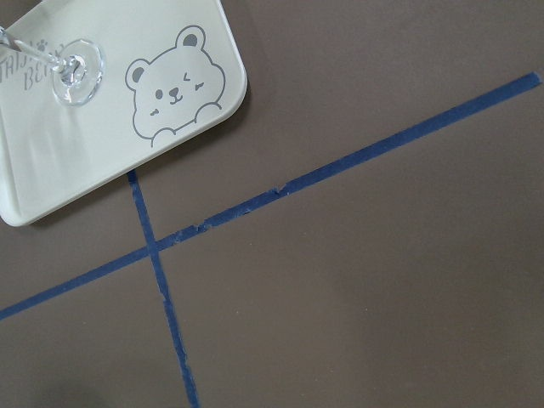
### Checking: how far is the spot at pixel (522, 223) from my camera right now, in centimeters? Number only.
25

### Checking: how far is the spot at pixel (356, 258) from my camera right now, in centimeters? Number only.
29

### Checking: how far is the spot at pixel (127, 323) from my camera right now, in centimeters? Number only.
36

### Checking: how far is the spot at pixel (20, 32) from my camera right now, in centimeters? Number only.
44

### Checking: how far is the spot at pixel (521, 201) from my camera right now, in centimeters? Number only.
25

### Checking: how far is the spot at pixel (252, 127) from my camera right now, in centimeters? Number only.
33

